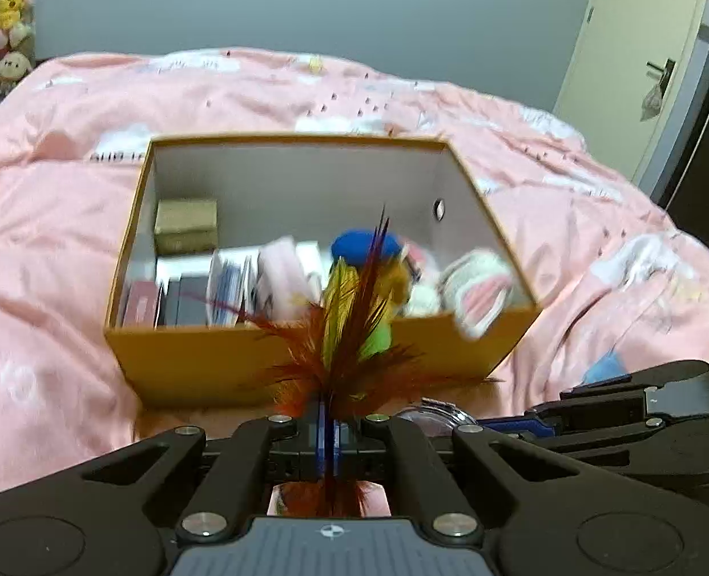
Query: Which one is more distant from the lens: the surface at (481, 458) or the surface at (450, 241)? Return JSON.
Result: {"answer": "surface at (450, 241)"}
Query: How far from the camera would you say the surface at (613, 2) is (inches)? Return JSON.
Result: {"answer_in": 71.1}
Query: how far away is the surface at (251, 136) from the camera in this shot
In inches, please. Return JSON.
Result: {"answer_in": 14.6}
Query: Answer this for the image: the surface at (313, 460) closer to the camera than the surface at (113, 383)? Return JSON.
Result: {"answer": true}
Query: What's the length of the vector from the surface at (450, 241) to the surface at (313, 460) (inches)? Return JSON.
Result: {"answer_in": 14.2}
Query: If you measured straight from the surface at (481, 458) to the surface at (251, 136) with a ruler, what would you get (inches)? Return JSON.
Result: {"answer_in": 14.1}
Query: How much distance separates the camera from the surface at (628, 95) (inches)? Return JSON.
Result: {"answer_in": 74.2}
